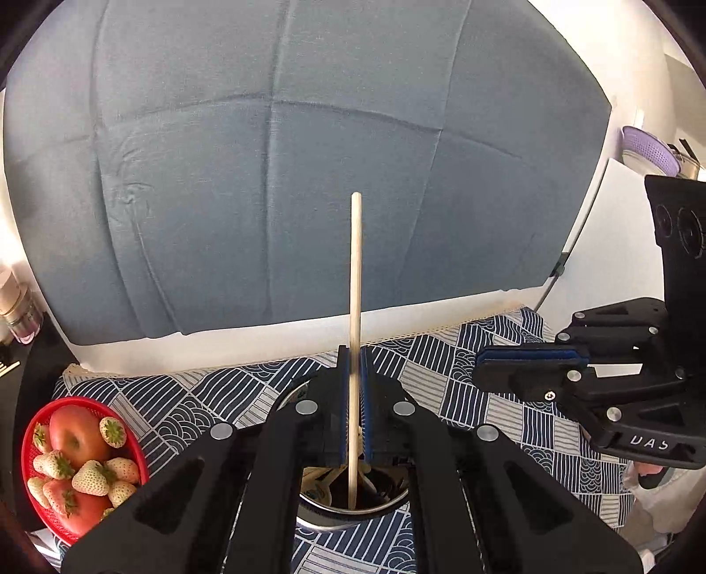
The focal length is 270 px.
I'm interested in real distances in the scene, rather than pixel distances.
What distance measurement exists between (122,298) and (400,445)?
38.1 centimetres

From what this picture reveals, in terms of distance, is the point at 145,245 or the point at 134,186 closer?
the point at 134,186

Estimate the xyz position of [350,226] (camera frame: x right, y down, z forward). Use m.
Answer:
(-0.002, -0.076, 0.335)

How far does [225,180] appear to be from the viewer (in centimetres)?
24.3

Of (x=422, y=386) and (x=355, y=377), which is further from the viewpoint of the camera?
(x=422, y=386)

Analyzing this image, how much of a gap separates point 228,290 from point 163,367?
0.16 meters

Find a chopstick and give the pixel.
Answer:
[355, 283]

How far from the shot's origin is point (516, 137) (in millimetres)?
329

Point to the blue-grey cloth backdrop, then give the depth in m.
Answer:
(309, 177), 0.275 m

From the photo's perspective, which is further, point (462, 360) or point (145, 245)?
point (462, 360)

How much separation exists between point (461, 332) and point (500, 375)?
0.39 m

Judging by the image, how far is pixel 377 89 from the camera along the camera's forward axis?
233 millimetres

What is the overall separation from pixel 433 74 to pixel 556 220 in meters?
0.50

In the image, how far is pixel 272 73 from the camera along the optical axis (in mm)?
189

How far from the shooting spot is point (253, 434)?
70mm

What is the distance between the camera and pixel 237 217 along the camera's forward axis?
27.4cm

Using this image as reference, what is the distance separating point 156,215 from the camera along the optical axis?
0.23 metres

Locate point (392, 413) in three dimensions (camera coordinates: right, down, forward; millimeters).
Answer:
(12, 39, 76)

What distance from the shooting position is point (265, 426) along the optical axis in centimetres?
6.8
